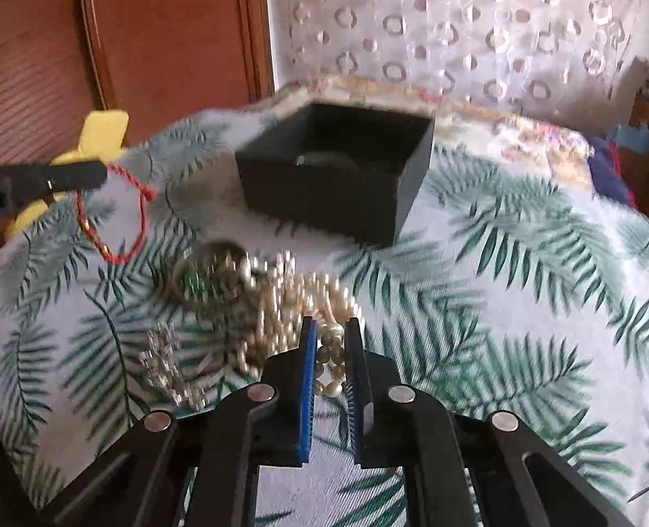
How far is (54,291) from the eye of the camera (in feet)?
0.723

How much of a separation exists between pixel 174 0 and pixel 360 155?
1.029 metres

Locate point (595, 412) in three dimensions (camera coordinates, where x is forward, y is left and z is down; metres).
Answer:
(0.129, -0.154, 0.089)

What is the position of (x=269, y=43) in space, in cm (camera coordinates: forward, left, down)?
(198.4, 40.2, -156.4)

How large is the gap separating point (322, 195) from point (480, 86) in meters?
2.005

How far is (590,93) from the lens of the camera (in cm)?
130.8

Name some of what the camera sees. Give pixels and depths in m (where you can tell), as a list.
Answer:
- dark round bangle (211,277)
- wooden wardrobe (116,17): 0.612 m
- crystal hair comb (167,366): 0.166 m
- pearl strand (330,358)

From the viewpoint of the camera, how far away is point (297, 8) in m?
1.758

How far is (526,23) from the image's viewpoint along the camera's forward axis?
1254 millimetres

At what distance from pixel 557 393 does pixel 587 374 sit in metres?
0.029

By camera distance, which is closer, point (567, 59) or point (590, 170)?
point (590, 170)

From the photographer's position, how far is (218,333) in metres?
0.193

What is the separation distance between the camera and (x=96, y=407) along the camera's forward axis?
6.05 inches

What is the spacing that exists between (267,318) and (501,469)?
0.144m

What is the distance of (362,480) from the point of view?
130mm

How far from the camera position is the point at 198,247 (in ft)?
0.817

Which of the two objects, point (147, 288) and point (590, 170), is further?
point (590, 170)
